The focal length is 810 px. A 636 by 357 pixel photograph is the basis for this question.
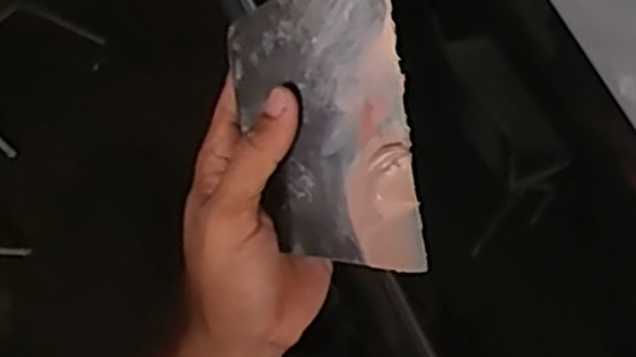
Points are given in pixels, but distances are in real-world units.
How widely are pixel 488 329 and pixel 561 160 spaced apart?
0.492 m

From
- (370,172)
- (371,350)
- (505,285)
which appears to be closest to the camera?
(370,172)

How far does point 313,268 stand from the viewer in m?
0.424

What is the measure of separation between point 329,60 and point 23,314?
6.282ft

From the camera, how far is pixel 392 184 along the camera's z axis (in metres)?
0.351

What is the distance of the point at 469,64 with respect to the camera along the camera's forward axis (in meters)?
1.982

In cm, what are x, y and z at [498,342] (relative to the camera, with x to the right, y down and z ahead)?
(47.5, 43.1, 212.9)

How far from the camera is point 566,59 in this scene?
1906mm

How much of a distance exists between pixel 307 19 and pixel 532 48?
1645 millimetres

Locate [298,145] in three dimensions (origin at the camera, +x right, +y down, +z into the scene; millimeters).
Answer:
(-9, -16, 389)

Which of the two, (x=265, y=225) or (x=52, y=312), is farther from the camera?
(x=52, y=312)

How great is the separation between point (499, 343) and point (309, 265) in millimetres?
1816

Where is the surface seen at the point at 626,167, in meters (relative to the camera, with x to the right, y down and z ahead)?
(0.754, -0.025, 1.933)

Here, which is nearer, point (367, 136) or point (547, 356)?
point (367, 136)

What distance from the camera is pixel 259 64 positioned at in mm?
403

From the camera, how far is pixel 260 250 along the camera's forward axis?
38.3cm

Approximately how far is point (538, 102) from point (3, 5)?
131.8cm

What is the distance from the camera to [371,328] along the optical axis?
1.925 m

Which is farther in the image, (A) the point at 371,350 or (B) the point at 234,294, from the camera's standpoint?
(A) the point at 371,350

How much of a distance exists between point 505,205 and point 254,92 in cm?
174.2

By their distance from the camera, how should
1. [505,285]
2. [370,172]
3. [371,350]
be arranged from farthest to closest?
[505,285] > [371,350] > [370,172]

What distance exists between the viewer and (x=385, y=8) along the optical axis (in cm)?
35.4

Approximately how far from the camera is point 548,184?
2068 mm
